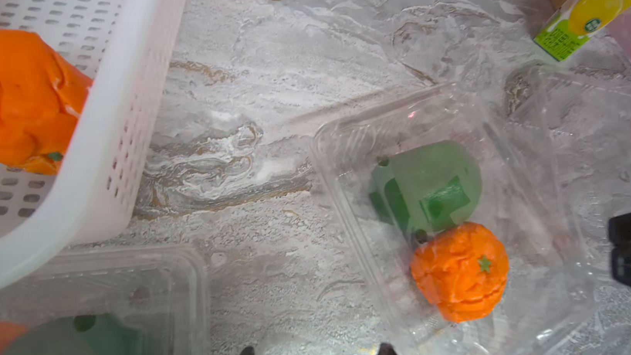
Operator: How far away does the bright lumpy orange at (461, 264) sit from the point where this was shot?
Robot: It's 0.166 meters away.
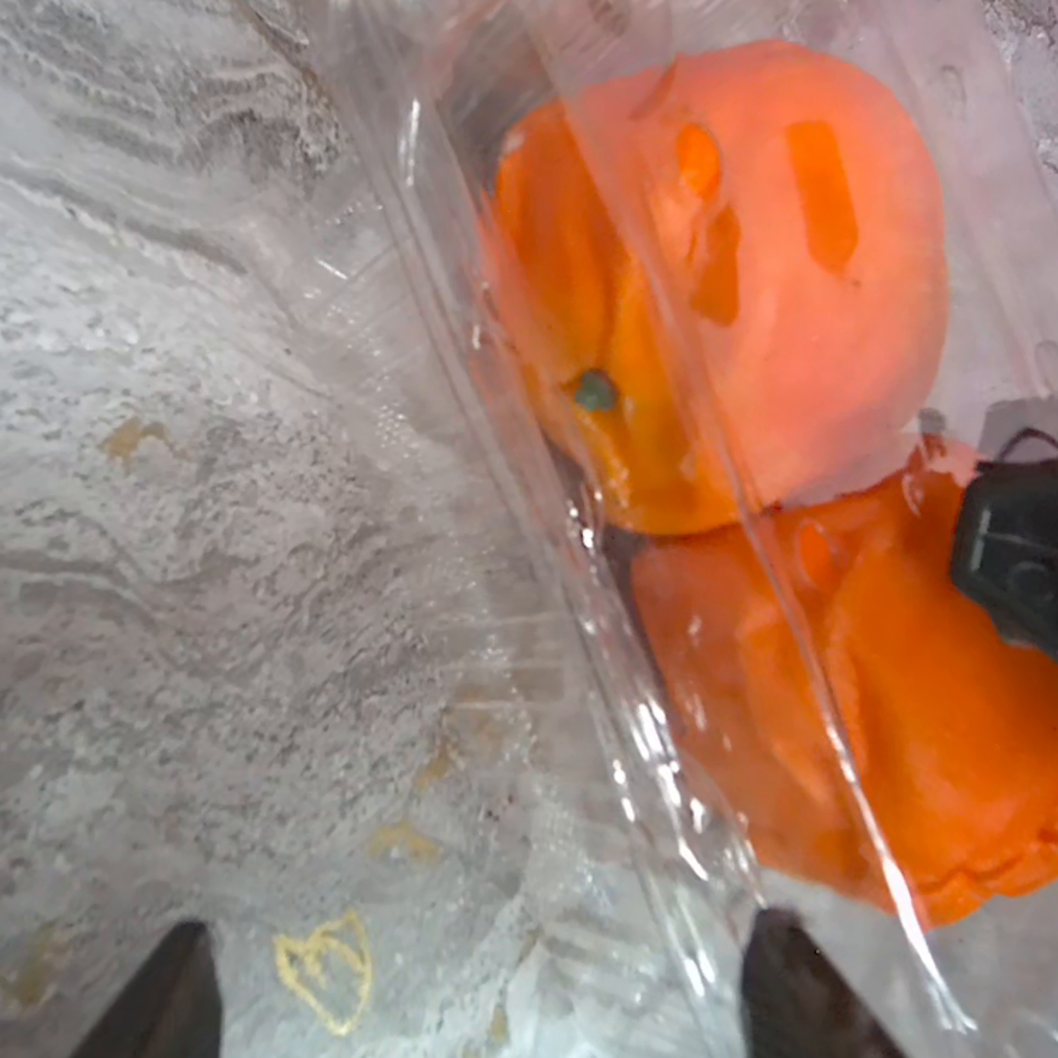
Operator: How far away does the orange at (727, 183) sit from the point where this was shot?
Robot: It's 0.138 meters away.
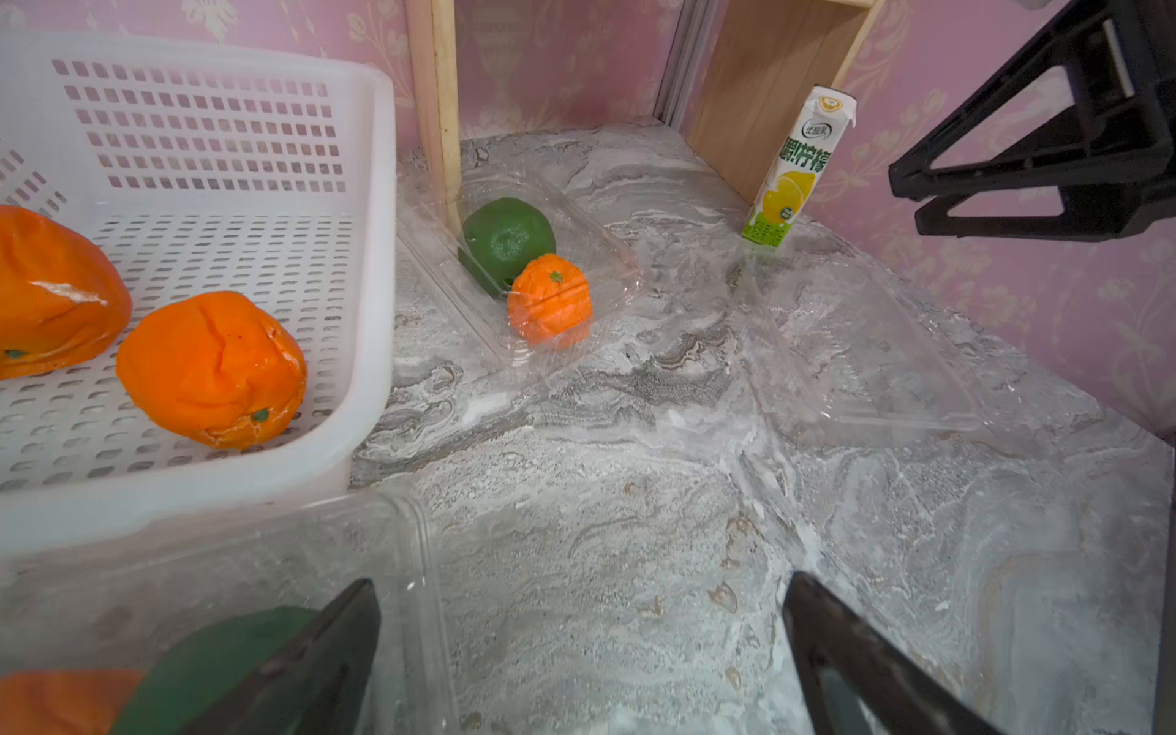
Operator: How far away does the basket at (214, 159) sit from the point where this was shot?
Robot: It's 0.331 meters away.
